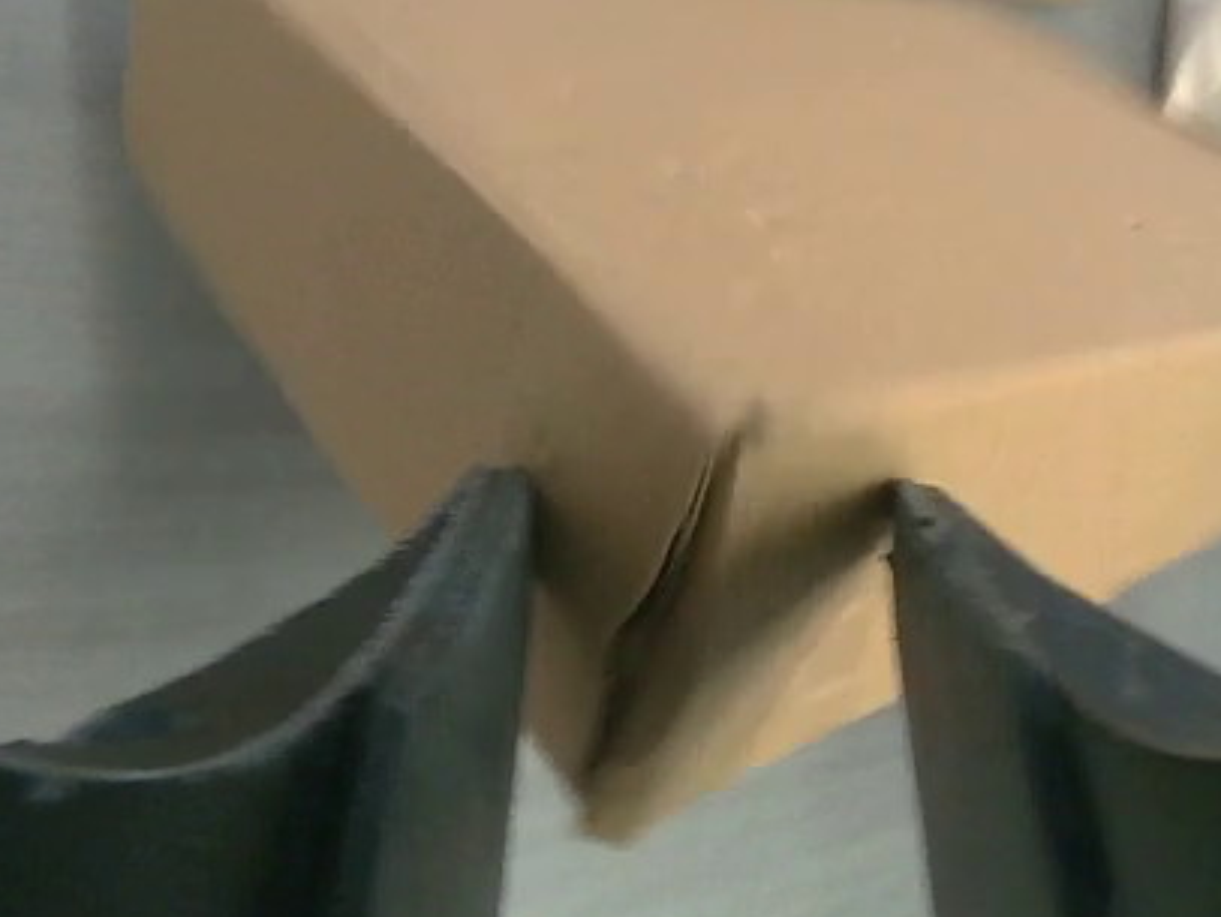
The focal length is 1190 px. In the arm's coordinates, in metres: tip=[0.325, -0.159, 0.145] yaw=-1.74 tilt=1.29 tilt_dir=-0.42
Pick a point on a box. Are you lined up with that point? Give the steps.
Box: pixel (717, 239)
Spot straight below the gripper: (721, 508)
Offset right in the image: about -0.002 m
Offset up in the image: about 0.036 m
Image right, in the arm's axes = (cos(yaw), sin(yaw)) = (cos(-1.74), sin(-1.74)) = (-0.168, -0.986)
Image up, in the arm's axes = (-sin(yaw), cos(yaw)) = (0.986, -0.168)
Move = offset right * image right + offset up * image up = -0.002 * (-0.168, -0.986) + 0.036 * (0.986, -0.168) = (0.036, -0.004) m
Target = tip + move = (0.325, -0.159) + (0.036, -0.004) = (0.361, -0.163) m
Distance to move = sqrt(0.036^2 + (-0.004)^2) = 0.036 m
Lined up (within 0.02 m)? 0.036 >= 0.02, so no
